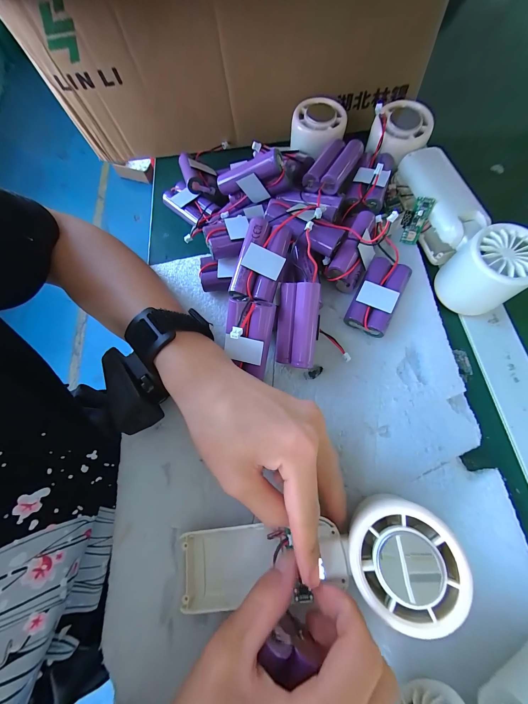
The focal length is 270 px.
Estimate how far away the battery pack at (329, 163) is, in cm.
25.5
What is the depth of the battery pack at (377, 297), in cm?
23.6
